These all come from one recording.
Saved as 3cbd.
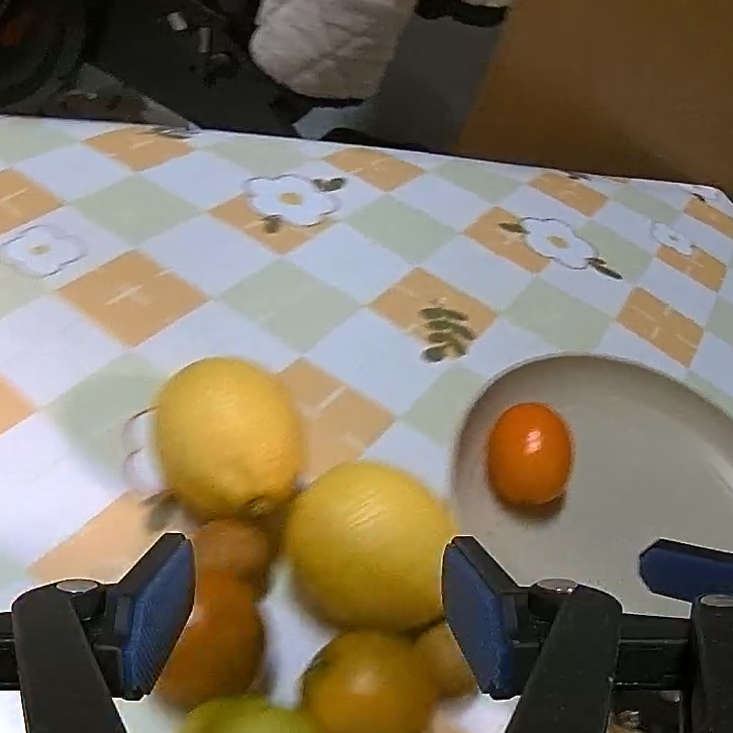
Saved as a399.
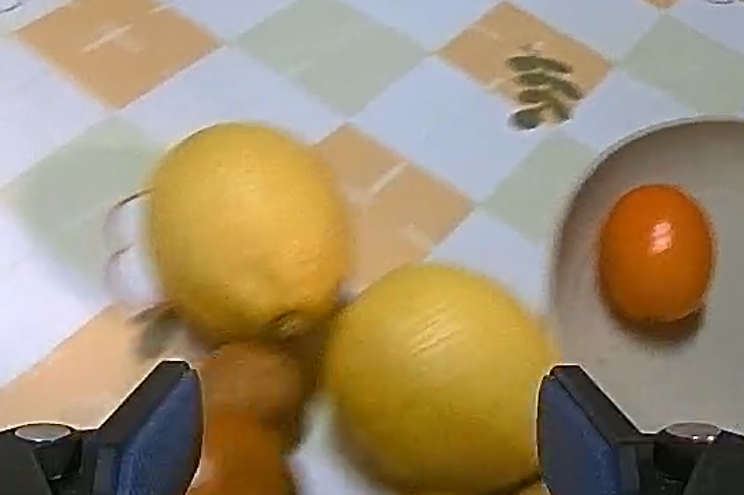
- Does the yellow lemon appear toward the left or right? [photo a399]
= left
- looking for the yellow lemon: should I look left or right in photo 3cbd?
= left
